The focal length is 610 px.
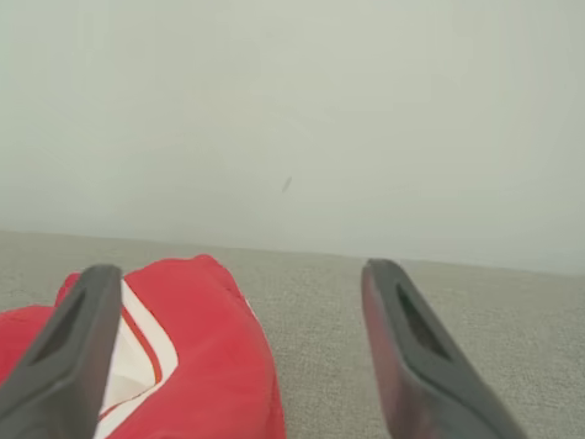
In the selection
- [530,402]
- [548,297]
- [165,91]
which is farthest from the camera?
[165,91]

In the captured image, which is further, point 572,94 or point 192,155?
point 192,155

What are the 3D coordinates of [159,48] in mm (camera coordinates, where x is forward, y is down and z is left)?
(554, -159, 124)

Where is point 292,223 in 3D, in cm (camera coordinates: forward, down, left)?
(60.4, 0.4, 0.1)

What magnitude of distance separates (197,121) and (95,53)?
0.117 meters

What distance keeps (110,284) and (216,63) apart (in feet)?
1.570

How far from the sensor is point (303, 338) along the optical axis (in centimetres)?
34.0

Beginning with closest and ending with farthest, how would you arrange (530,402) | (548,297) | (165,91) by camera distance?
(530,402)
(548,297)
(165,91)

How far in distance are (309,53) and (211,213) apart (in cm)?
19.0

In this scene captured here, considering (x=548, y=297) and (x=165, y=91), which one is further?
(x=165, y=91)

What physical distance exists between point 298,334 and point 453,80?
0.291 m

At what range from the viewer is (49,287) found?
389 mm

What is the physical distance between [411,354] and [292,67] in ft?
1.576

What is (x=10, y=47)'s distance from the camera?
1.902 ft

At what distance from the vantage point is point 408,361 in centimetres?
8.7

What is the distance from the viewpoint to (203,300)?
27.3cm

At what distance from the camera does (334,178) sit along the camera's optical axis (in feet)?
1.896

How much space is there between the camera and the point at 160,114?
581mm

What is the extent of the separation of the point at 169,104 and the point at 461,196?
0.944 ft

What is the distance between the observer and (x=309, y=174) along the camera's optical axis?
1.903 ft

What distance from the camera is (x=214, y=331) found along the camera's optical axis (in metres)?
0.257

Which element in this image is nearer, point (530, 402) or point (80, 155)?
point (530, 402)

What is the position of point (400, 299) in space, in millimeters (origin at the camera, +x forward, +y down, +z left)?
(99, 13, -17)
